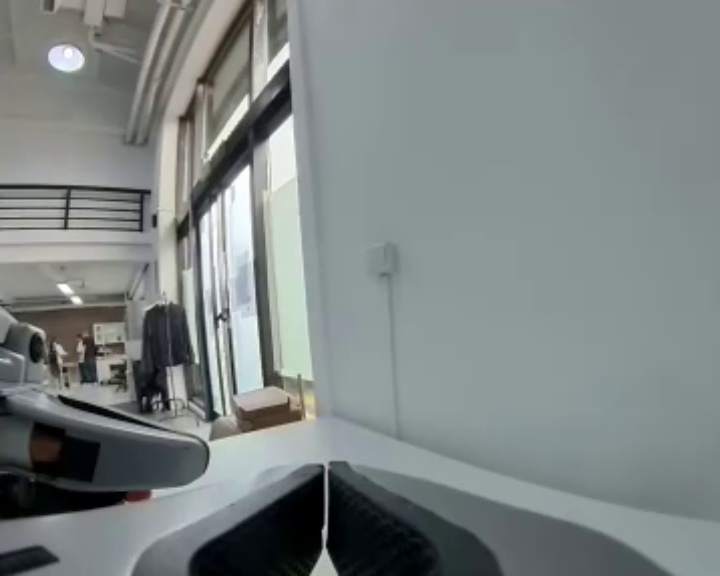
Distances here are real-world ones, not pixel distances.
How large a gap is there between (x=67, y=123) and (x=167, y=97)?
1.779m

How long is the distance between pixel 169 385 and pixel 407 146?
4034 millimetres

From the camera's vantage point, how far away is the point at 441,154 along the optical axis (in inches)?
29.81

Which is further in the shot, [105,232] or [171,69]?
[105,232]

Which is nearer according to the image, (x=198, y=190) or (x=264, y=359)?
(x=264, y=359)

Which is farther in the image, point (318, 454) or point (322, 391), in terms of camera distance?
point (322, 391)

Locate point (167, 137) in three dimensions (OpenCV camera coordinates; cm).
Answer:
(-294.6, -243.1, 398.9)

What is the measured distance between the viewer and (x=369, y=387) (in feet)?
3.051

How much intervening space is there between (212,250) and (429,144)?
8.806 ft

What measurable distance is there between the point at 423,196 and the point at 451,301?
28.7cm

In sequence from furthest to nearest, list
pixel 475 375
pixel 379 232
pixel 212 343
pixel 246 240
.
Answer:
pixel 212 343, pixel 246 240, pixel 379 232, pixel 475 375

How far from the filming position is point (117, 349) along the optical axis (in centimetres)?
458.3

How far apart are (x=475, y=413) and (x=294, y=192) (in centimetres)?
167.3

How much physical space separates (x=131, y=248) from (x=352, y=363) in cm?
516.2

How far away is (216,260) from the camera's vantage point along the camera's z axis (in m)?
2.786

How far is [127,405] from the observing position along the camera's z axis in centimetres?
352.3

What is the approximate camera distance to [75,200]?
12.067ft

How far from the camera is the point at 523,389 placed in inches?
23.69

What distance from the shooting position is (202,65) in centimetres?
335.2

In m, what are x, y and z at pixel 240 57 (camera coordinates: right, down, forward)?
(-1.264, -2.622, 2.825)

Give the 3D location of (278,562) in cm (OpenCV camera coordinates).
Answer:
(-2.4, 8.8, 7.3)

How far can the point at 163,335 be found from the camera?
112.55 inches

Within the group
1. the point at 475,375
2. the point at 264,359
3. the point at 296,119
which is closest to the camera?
the point at 475,375
